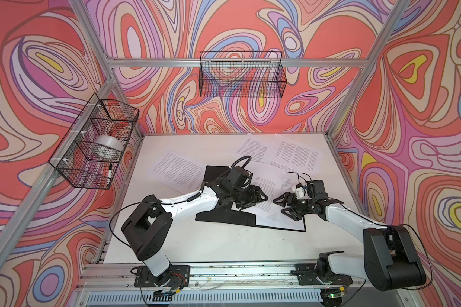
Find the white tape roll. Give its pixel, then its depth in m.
(105, 148), 0.713 m
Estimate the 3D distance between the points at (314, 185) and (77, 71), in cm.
98.8
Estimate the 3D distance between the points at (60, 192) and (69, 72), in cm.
42.4
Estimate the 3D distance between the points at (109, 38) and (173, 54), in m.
0.26
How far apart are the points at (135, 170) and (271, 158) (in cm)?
74.6
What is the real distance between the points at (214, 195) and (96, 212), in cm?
60.0
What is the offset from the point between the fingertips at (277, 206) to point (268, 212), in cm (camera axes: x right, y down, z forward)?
-4.1, 3.0, 0.8
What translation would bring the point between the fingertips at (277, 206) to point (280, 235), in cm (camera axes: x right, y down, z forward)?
0.2, 11.6, -3.6
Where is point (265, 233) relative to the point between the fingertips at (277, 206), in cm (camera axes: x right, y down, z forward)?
-6.1, 11.1, -2.8
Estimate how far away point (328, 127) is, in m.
1.26
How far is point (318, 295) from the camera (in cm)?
71.8
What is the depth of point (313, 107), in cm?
115.4
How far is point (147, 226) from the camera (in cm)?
47.7
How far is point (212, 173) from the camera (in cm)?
105.5
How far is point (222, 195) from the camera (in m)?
0.61
